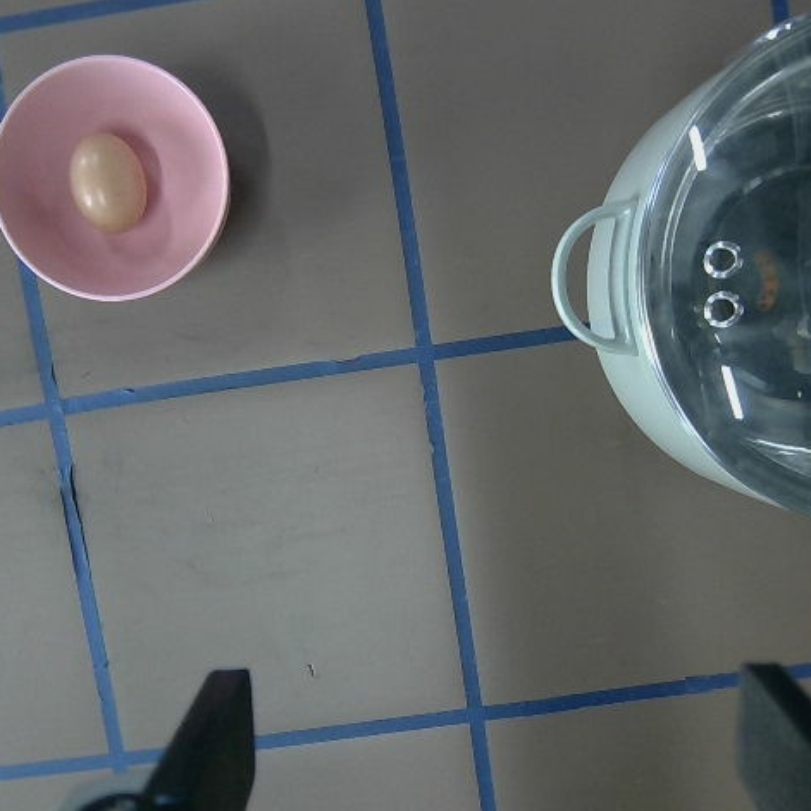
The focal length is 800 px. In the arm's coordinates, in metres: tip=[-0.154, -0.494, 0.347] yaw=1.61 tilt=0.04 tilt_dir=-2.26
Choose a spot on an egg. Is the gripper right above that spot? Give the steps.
Egg: at (104, 173)
Spot straight below the gripper: (466, 449)
Offset right in the picture ≈ -0.214 m
Offset up in the picture ≈ 0.171 m
Picture right, in the arm's axes = (cos(yaw), sin(yaw)) = (cos(1.61), sin(1.61)) = (-0.039, 0.999)
Picture up, in the arm's axes = (-sin(yaw), cos(yaw)) = (-0.999, -0.039)
Move = offset right × picture right + offset up × picture up = -0.214 × (-0.039, 0.999) + 0.171 × (-0.999, -0.039) = (-0.162, -0.220) m
Target = tip + move = (-0.154, -0.494) + (-0.162, -0.220) = (-0.316, -0.714) m
Length of the move = √((-0.162)² + (-0.220)²) = 0.273 m
Lined up (within 0.02 m)? 0.273 ≥ 0.02, so no
